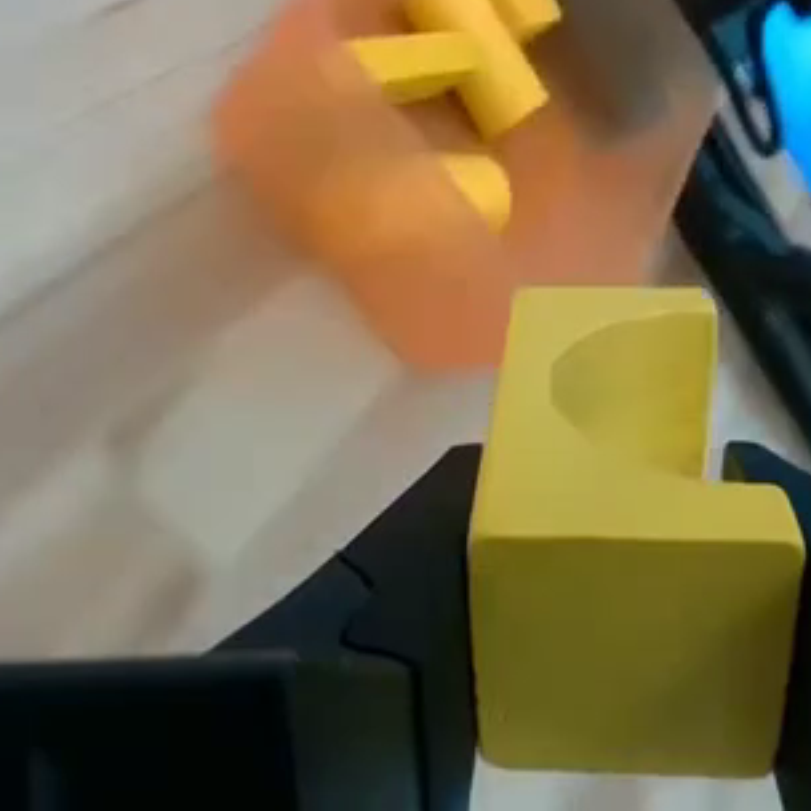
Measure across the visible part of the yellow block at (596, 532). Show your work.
Physical size ≈ 2.9 cm
Edge pixels: (470, 532), (798, 532)
Size in the image = 798 − 470 = 328 px
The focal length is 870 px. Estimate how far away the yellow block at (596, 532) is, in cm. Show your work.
Distance = focal length × physical size ÷ size in the image = 870 × 2.9 ÷ 328 = 7.7 cm
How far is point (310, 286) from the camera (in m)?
0.261
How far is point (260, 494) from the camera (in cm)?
23.0
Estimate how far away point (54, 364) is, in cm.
19.9
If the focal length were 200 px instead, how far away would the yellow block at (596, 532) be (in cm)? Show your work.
Distance = focal length × physical size ÷ size in the image = 200 × 2.9 ÷ 328 = 1.8 cm
